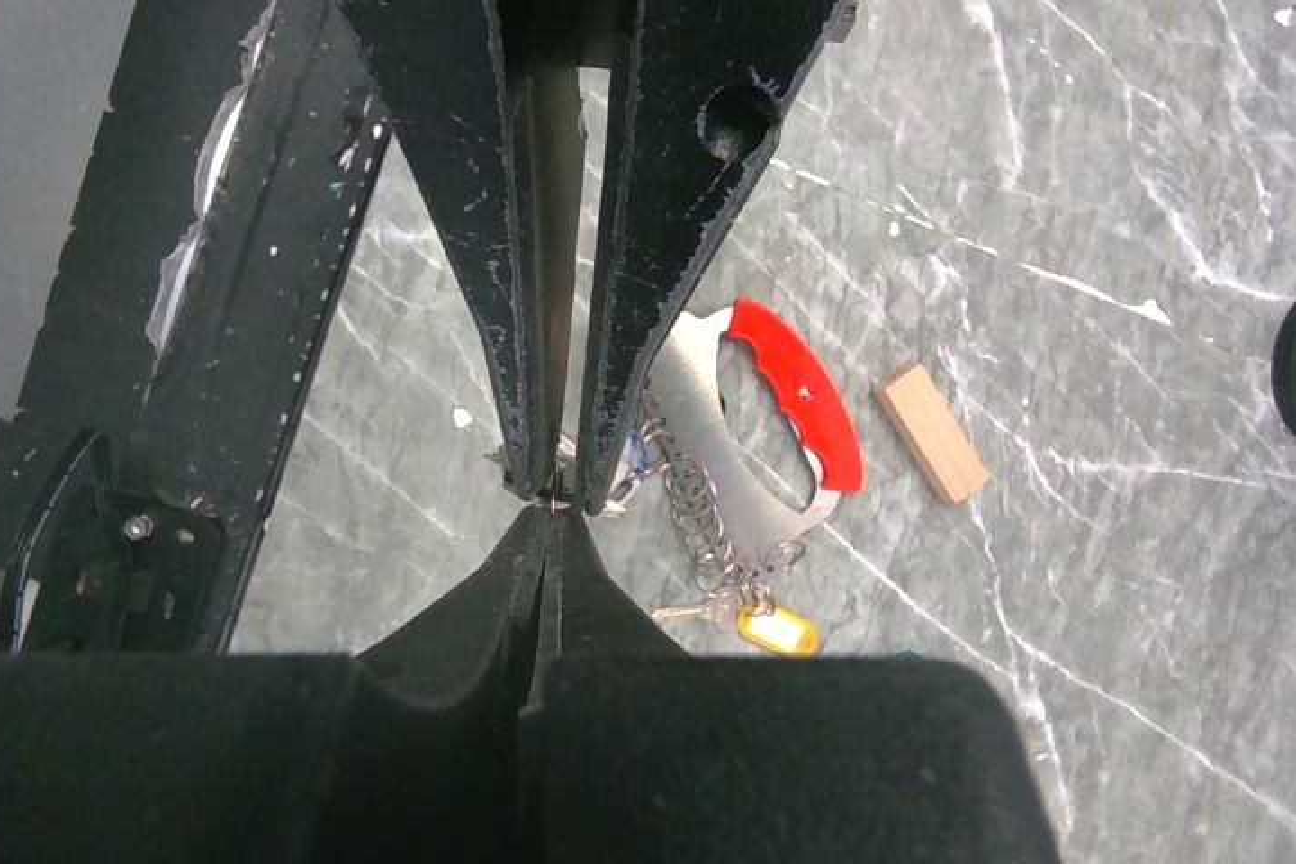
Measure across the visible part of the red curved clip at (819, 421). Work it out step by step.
Real span ≈ 11.6 cm
Endpoints: (744, 299), (860, 488)
Span in the image = sqrt((860 - 744)^2 + (488 - 299)^2) = 222 px
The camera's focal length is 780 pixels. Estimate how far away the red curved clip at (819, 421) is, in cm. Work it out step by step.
Depth = focal length * real span / span in the image = 780 * 11.6 / 222 = 40.8 cm
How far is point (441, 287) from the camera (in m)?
0.378
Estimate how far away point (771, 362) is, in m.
0.394
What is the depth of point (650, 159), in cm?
8.9
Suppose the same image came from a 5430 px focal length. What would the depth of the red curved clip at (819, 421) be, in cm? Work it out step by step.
Depth = focal length * real span / span in the image = 5430 * 11.6 / 222 = 283.7 cm
